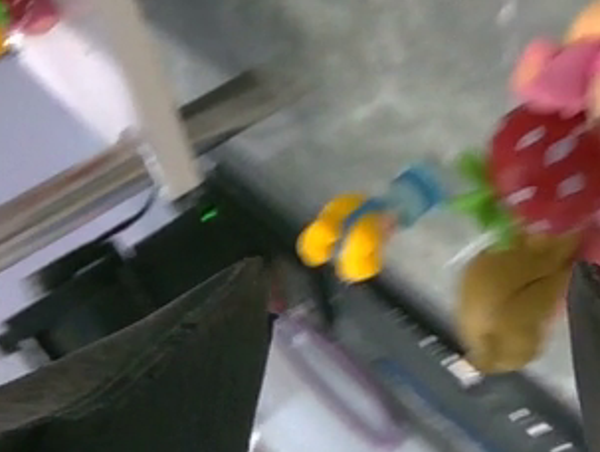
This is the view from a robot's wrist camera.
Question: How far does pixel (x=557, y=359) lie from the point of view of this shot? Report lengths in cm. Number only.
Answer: 30

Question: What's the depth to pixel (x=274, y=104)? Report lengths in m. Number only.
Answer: 0.39

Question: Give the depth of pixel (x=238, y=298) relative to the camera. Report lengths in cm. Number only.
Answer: 13

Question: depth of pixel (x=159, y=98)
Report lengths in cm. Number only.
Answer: 34

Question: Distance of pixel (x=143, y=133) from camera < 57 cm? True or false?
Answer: True.

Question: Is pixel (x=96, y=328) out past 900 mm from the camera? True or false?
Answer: False.

